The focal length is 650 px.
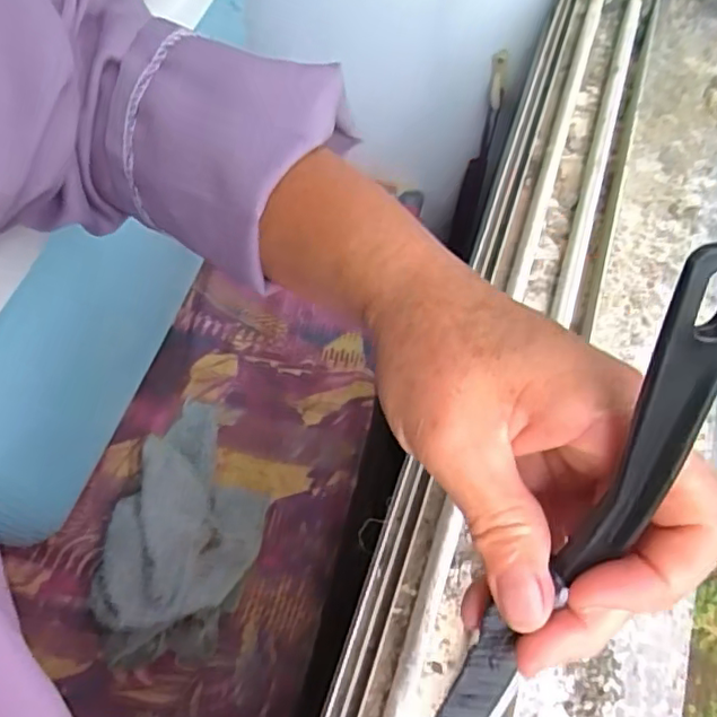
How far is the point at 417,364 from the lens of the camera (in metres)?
0.195

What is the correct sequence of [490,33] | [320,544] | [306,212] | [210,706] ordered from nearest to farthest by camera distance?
[306,212] < [210,706] < [320,544] < [490,33]

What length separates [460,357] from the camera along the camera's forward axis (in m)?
0.190

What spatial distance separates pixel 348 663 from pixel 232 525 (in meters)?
0.322

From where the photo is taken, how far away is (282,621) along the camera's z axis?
22.15 inches

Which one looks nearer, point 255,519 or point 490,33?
point 255,519

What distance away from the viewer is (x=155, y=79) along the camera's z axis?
258mm

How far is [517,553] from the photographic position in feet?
0.604

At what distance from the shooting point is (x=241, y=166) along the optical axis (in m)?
0.245

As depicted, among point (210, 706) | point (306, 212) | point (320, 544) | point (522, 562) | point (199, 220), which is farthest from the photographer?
point (320, 544)

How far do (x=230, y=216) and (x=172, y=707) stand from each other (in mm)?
455

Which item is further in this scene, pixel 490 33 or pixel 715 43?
pixel 490 33

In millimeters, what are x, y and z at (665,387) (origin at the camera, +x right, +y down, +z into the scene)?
(71, 7, 152)

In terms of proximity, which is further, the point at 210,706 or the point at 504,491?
the point at 210,706

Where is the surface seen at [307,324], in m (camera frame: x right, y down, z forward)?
(-0.057, -0.037, 0.723)

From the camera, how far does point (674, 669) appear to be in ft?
1.048

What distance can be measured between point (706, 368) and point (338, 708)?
23.0 cm

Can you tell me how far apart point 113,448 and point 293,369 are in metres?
0.197

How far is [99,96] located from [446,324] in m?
0.177

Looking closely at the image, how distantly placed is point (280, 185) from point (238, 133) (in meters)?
0.029

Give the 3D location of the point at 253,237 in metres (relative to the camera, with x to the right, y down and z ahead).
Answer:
(-0.041, -0.047, 0.253)

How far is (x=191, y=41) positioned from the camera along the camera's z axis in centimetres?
26.2

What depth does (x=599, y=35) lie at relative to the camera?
0.536 metres
